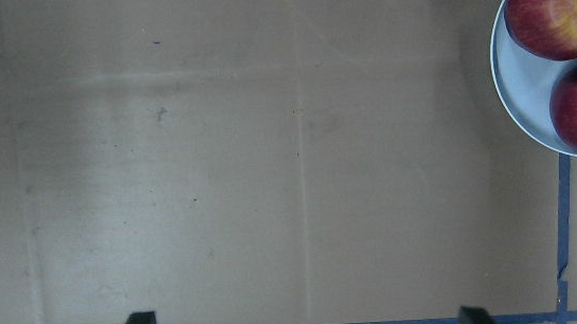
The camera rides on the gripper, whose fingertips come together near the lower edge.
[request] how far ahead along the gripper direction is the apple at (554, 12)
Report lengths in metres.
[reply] 0.206 metres
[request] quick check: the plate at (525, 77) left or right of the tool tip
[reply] right
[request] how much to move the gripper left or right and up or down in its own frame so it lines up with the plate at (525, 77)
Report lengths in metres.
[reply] 0.205 metres right, 0.085 metres up
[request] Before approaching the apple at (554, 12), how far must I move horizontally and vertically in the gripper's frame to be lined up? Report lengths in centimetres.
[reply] 19.2 centimetres right, 13.0 centimetres up
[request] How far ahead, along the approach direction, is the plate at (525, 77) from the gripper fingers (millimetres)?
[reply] 268 millimetres
